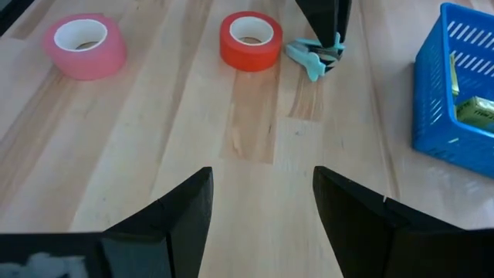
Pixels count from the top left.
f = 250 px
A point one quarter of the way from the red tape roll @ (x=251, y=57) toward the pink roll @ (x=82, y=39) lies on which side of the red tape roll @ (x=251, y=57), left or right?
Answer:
left
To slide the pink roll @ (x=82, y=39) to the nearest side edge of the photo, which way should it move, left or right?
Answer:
left
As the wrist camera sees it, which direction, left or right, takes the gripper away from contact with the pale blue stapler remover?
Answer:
left
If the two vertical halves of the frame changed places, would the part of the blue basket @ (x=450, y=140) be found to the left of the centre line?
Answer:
yes
